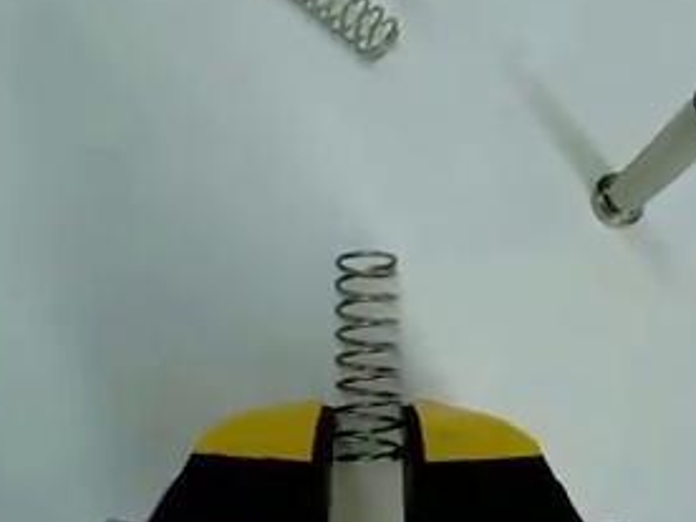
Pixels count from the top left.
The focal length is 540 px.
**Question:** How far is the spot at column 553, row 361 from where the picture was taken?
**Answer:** The camera is 131 mm from the spot at column 553, row 361.

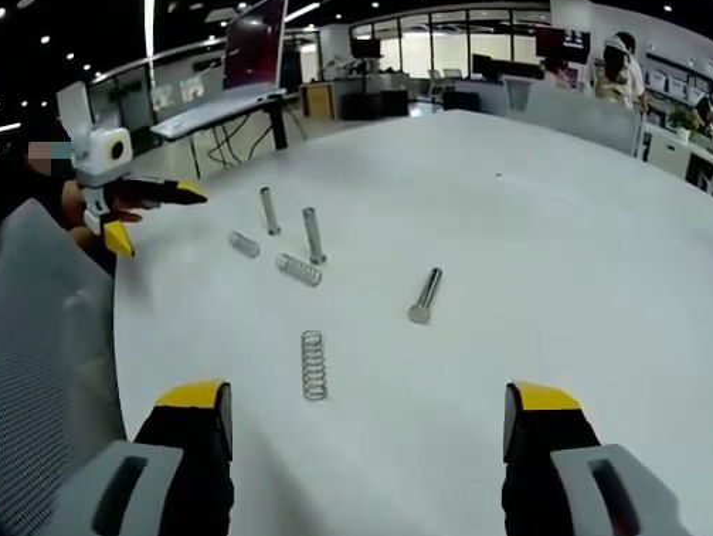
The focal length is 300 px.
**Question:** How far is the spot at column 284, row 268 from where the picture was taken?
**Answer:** The camera is 302 mm from the spot at column 284, row 268.

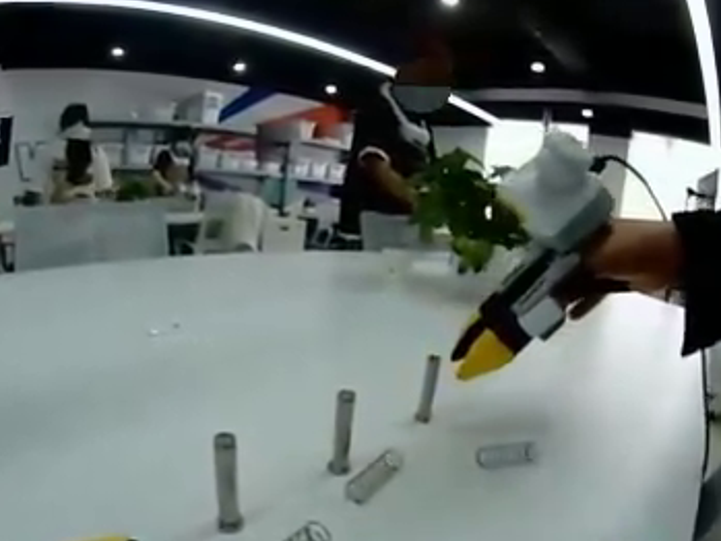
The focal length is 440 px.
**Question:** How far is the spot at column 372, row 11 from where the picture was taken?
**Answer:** The camera is 3538 mm from the spot at column 372, row 11.

